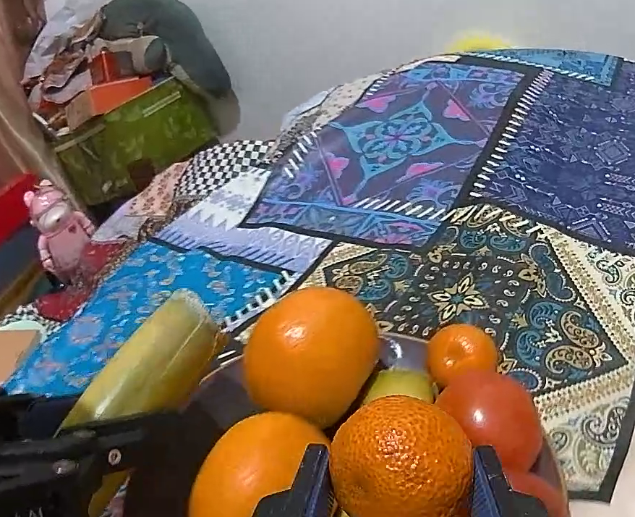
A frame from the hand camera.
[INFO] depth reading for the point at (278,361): 7.2 inches
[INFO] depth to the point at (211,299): 13.5 inches
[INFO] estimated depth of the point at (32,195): 33.0 inches
